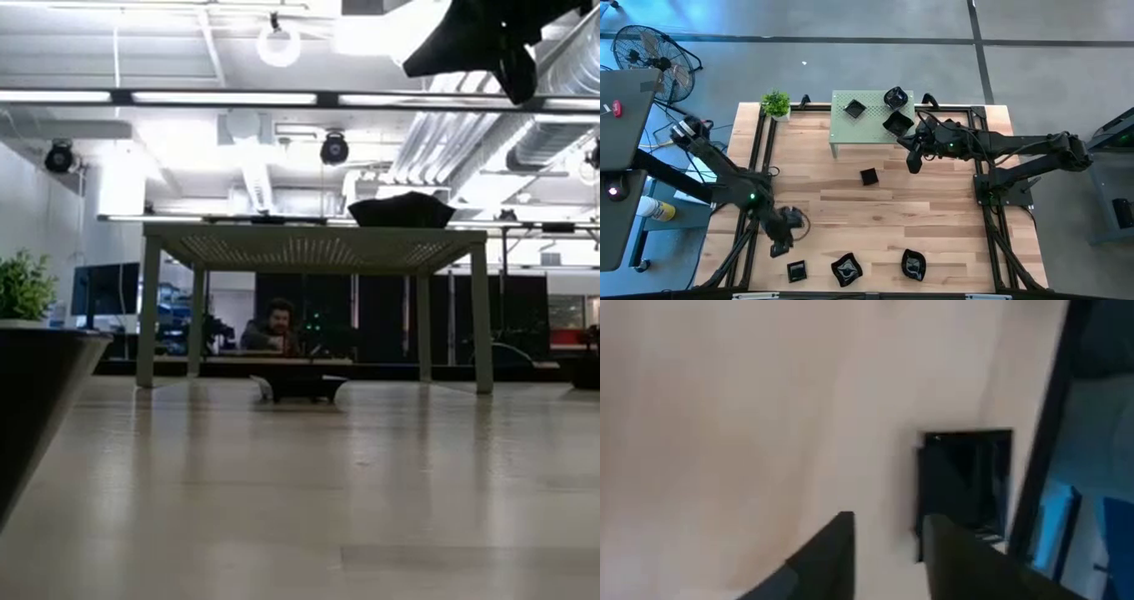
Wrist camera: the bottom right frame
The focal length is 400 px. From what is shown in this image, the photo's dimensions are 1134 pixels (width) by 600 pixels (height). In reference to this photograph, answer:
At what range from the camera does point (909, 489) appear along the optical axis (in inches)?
7.84

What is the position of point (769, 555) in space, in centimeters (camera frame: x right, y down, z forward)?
(-4.1, 4.4, 16.5)

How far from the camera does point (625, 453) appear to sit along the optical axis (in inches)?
5.26

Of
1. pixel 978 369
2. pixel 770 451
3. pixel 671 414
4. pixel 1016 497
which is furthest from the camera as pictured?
pixel 1016 497

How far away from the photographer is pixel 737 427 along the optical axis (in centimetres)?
15.2

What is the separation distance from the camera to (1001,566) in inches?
2.91

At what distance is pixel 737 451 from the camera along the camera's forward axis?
6.03 inches

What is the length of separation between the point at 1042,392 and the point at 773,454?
0.167 m

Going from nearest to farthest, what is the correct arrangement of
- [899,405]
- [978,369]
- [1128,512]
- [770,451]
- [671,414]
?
1. [671,414]
2. [770,451]
3. [899,405]
4. [978,369]
5. [1128,512]

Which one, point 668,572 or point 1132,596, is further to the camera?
point 1132,596

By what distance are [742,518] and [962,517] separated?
112 millimetres

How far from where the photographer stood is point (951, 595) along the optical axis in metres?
0.083

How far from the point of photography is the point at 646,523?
0.140 metres

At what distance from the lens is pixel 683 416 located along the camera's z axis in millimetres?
142

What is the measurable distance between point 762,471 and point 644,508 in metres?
0.044

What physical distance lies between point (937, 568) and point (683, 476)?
0.101 metres

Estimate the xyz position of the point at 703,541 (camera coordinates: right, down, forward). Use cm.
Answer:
(-6.3, 3.5, 15.1)

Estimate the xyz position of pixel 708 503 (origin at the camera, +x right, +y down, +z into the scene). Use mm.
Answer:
(-60, 20, 150)

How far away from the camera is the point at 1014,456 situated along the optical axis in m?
0.233

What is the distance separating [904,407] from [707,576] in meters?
0.113

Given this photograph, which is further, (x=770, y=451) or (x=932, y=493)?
(x=932, y=493)

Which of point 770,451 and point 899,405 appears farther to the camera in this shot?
point 899,405

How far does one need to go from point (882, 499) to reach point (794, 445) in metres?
0.052
